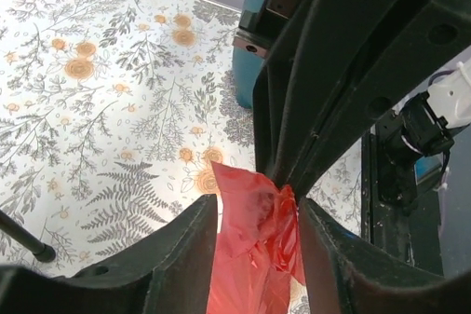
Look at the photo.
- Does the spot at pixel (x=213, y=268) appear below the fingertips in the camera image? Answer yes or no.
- yes
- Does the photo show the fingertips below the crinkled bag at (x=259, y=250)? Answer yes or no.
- no
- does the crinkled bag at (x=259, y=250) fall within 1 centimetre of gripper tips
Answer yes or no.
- no
